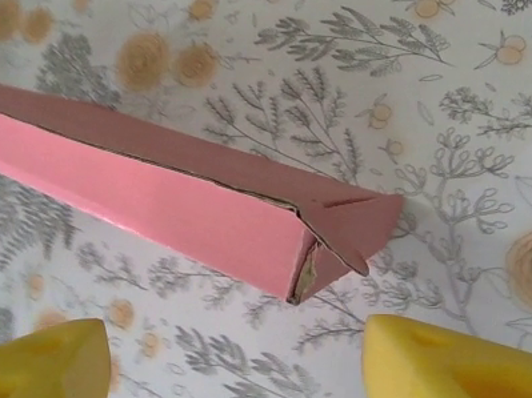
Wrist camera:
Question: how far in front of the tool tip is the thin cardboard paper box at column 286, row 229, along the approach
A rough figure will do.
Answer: The thin cardboard paper box at column 286, row 229 is 5 cm ahead.

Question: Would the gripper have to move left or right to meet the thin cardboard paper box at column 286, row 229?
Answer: Right, that's it.

